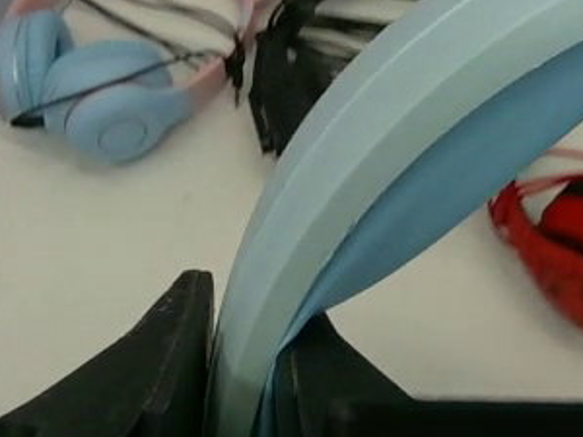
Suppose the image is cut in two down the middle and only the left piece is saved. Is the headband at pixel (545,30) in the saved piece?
No.
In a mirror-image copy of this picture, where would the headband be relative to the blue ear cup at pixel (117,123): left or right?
Left.
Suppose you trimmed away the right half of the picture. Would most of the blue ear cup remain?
Yes.
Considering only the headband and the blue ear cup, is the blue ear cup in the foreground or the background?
The background.
